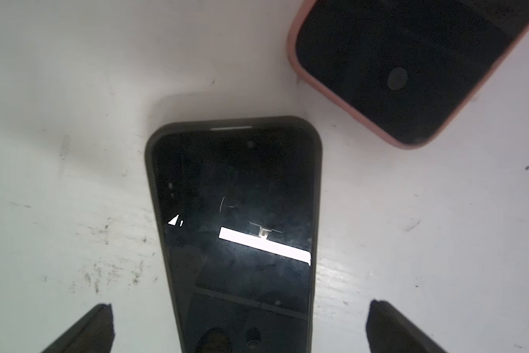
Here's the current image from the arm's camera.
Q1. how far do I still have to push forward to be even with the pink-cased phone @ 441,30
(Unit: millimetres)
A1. 45 mm

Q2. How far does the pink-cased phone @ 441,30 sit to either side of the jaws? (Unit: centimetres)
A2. Right 7.3 cm

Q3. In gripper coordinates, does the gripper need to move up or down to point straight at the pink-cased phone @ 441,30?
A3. Up

